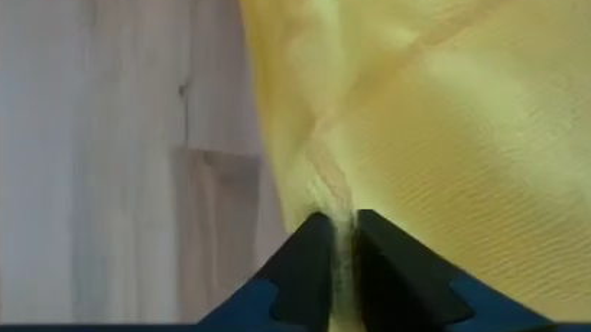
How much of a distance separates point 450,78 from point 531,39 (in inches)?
0.98

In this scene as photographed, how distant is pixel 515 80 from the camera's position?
0.434 ft

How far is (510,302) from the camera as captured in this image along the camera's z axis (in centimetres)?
6.4

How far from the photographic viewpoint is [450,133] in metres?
0.135

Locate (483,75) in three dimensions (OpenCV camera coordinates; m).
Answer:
(0.054, -0.026, 0.133)

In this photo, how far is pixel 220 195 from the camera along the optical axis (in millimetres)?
186

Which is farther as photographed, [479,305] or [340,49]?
[340,49]

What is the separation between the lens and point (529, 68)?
0.432 ft

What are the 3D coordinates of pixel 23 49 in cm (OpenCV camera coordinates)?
(-11.8, -5.1, 20.1)

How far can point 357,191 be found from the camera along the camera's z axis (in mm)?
140

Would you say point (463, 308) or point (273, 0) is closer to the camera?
point (463, 308)

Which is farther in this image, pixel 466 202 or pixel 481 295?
pixel 466 202

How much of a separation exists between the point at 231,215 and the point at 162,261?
0.129ft

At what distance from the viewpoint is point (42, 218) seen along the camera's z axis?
0.698ft

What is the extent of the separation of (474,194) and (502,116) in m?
0.024

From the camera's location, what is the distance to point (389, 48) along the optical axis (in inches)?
5.36

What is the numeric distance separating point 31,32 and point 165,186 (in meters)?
0.090
